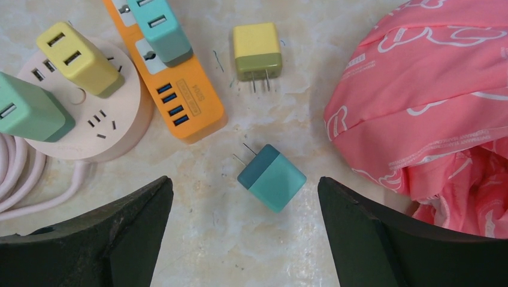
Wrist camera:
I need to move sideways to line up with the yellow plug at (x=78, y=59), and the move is 11.4cm to the left.
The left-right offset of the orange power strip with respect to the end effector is 5.9cm to the left.
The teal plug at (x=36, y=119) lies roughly 15.1cm from the fingertips.
